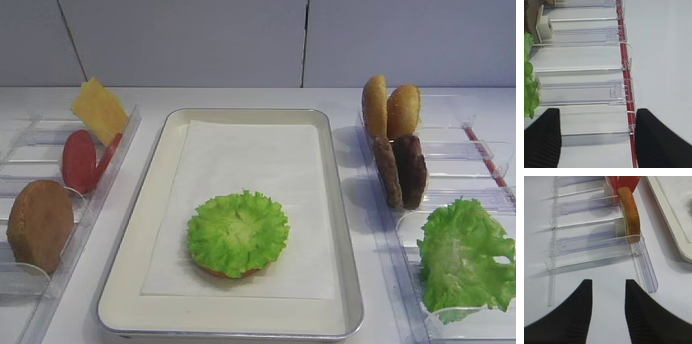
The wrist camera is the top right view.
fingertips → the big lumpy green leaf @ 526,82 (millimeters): 140
